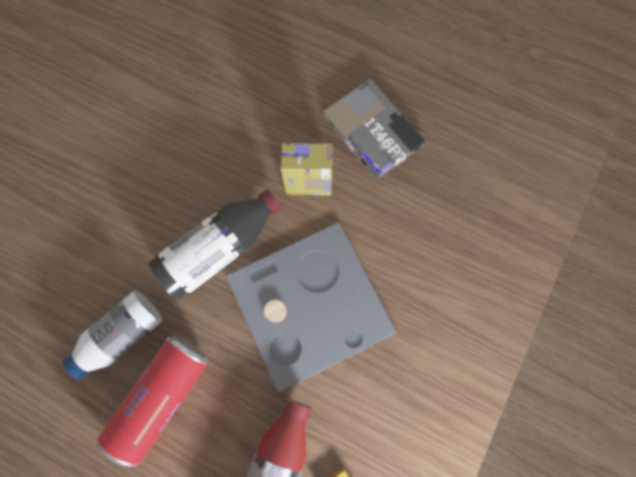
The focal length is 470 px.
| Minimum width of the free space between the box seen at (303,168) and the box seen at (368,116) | 39 mm |
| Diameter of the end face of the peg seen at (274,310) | 25 mm |
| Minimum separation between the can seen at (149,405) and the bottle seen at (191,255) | 41 mm |
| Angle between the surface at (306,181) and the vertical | 0° |
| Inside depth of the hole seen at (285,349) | 7 mm |
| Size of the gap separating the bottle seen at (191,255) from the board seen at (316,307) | 13 mm |
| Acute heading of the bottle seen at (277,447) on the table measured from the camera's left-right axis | 69° |
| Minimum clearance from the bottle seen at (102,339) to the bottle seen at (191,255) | 32 mm |
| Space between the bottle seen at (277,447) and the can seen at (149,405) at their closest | 96 mm |
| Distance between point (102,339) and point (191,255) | 134 mm |
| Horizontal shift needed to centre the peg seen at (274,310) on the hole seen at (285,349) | 46 mm |
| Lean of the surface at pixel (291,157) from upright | 90° |
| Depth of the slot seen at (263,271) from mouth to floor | 5 mm |
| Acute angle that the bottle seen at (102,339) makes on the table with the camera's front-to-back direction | 52° |
